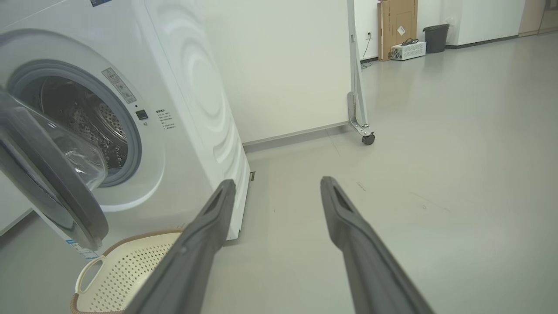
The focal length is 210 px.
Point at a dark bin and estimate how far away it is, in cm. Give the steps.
Location: (434, 32)
Edge pixels: (425, 40), (446, 37)
Size in the image = sqrt((446 - 425)**2 + (40 - 37)**2) = 21 px
True size ~ 26.2 cm
Depth = focal length * true size / size in the image = 210 * 26.2 / 21 = 262.0 cm
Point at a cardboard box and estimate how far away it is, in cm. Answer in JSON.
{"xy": [390, 15], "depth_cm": 227.9}
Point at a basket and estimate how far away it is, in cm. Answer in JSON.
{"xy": [130, 260], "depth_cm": 61.5}
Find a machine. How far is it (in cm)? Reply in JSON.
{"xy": [109, 70], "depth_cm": 42.7}
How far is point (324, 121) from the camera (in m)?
1.14
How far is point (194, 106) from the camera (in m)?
0.54
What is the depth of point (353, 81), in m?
1.06
